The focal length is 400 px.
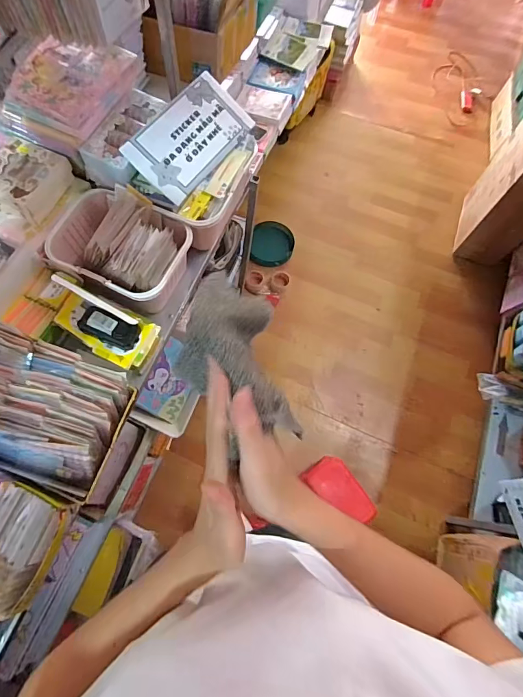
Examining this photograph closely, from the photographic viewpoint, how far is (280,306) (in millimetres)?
1882

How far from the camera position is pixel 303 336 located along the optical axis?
1828 millimetres

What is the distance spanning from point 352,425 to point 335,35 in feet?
6.173

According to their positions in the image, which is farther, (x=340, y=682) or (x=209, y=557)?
(x=209, y=557)

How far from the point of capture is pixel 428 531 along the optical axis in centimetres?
159.0

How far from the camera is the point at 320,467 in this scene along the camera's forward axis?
5.144 ft

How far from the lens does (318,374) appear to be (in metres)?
1.763

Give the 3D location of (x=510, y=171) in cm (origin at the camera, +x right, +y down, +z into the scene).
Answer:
(99.2, -73.4, 168.7)

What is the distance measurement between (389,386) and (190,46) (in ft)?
4.719

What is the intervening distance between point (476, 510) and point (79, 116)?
1716 mm

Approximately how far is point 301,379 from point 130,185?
1.243 meters

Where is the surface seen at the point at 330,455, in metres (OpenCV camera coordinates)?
(0.261, 0.419, 1.704)

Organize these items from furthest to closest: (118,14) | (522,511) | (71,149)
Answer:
(522,511), (71,149), (118,14)

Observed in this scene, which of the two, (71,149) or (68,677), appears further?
(71,149)

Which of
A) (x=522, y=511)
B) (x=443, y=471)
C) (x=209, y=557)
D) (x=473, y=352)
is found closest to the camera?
(x=209, y=557)

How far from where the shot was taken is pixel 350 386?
1.754 metres

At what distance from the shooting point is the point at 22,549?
55.3cm

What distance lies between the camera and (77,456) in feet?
1.927

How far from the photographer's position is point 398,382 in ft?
5.888

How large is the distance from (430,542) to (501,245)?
122.6 centimetres

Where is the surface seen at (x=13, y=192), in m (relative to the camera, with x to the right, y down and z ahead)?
(-0.440, -0.278, 0.627)

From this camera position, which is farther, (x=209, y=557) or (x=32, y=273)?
(x=32, y=273)

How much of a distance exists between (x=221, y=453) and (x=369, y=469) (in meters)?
1.483
